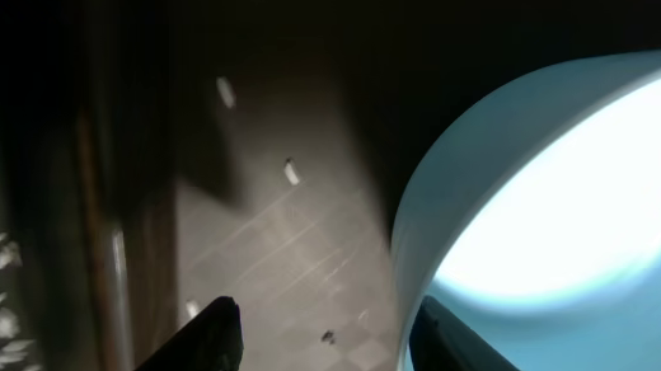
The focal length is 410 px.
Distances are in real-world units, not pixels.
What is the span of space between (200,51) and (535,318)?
134mm

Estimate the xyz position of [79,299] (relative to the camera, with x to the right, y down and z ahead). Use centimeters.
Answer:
(-7.4, 3.3, 12.0)

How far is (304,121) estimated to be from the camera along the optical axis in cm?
10.6

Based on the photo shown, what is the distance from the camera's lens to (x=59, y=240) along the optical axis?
0.363 ft

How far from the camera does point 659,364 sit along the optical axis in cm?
12.9

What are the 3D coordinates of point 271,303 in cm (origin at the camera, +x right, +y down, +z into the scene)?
(-1.9, 3.7, 13.1)

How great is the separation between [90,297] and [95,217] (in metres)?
0.028

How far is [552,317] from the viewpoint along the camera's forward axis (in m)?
0.142

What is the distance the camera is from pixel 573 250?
133 millimetres

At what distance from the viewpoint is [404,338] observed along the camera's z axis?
8.7 cm

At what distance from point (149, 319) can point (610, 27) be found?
150mm

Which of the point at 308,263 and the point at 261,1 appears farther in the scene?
the point at 308,263

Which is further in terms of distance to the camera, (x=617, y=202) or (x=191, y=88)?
(x=617, y=202)

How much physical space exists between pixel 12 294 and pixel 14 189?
3.5 centimetres

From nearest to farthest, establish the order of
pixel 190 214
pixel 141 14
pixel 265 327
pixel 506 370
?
1. pixel 506 370
2. pixel 141 14
3. pixel 190 214
4. pixel 265 327

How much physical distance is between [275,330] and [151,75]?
0.088 meters

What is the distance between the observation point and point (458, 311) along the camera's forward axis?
0.446 feet

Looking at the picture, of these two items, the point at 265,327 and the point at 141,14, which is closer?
the point at 141,14

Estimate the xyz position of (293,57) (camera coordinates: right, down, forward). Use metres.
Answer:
(-0.009, -0.031, 0.099)

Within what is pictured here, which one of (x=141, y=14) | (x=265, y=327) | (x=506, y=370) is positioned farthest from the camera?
(x=265, y=327)

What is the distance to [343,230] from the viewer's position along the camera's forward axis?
12.3cm

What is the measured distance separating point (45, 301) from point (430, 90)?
0.125 metres

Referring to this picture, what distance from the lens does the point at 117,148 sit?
102 millimetres
